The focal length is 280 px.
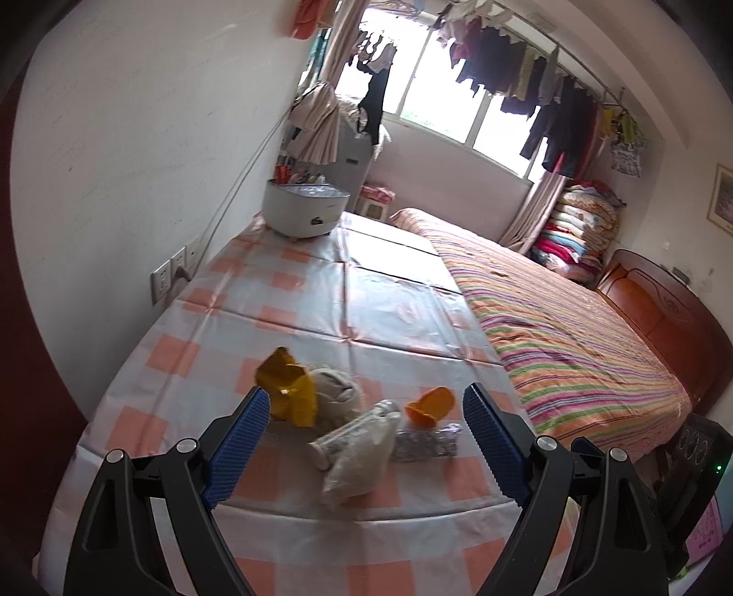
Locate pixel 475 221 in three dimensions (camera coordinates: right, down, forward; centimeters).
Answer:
(113.8, -94.0, 268.1)

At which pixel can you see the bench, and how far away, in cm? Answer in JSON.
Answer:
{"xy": [376, 298], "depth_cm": 51.9}

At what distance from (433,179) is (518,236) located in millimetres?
1100

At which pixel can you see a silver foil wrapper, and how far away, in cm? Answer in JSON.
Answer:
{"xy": [429, 443], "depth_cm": 26.8}

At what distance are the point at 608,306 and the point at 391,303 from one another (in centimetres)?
228.8

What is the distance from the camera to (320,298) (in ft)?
1.503

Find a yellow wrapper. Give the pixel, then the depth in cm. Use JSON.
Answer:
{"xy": [291, 390], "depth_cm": 23.4}

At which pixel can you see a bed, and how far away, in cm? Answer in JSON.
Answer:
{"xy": [573, 330], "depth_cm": 77.5}

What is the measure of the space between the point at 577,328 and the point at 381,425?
3.169 ft

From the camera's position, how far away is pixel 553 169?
198.2 centimetres

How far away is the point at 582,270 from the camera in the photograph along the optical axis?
6.750ft

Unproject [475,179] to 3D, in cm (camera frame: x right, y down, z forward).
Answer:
(109.1, -131.9, 244.9)

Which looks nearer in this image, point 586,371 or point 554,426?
point 554,426

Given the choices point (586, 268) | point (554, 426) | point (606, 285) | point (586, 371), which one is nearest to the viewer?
point (554, 426)

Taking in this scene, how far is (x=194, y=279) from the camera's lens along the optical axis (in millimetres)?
382

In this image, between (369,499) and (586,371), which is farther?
(586,371)

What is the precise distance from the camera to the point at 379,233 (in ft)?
2.817

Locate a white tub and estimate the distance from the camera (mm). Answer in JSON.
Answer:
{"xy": [305, 209], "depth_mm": 566}

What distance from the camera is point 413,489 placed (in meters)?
0.233

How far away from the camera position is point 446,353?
17.51 inches

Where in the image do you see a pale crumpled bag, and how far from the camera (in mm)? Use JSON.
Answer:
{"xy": [362, 445], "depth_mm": 208}

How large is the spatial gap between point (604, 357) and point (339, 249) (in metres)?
0.929

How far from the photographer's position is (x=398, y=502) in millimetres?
217
